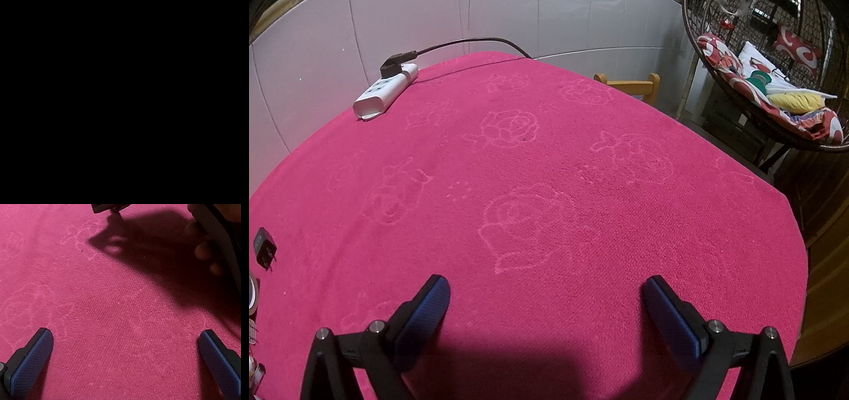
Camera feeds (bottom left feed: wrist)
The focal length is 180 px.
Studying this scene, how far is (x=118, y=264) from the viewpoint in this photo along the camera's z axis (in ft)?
0.488

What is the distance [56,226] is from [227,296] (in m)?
0.191

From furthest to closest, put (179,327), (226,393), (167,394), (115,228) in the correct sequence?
(115,228)
(179,327)
(167,394)
(226,393)

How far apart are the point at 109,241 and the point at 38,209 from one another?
0.135 m

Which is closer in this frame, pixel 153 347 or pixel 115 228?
pixel 153 347

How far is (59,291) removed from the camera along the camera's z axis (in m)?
0.136

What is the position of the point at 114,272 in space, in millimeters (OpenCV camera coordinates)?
(-5, -24, 144)

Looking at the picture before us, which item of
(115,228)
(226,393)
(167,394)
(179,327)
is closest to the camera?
(226,393)

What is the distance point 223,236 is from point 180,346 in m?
0.080

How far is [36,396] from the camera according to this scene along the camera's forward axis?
95 millimetres

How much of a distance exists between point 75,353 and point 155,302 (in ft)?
0.224

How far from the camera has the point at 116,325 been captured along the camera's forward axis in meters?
0.122

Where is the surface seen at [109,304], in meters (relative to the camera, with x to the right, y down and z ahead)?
(-0.008, 0.002, 0.130)

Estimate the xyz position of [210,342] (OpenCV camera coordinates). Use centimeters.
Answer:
(5.3, 2.5, 9.4)

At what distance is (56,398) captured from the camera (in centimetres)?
9.6

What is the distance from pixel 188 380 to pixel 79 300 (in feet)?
0.317

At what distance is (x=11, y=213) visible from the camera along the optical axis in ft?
0.685

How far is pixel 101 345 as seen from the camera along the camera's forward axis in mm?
114

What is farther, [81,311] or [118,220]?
[118,220]

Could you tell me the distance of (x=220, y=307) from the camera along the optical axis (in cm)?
12.5

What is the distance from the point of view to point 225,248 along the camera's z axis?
0.335 feet

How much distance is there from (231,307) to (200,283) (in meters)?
0.034

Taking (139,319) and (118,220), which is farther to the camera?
(118,220)
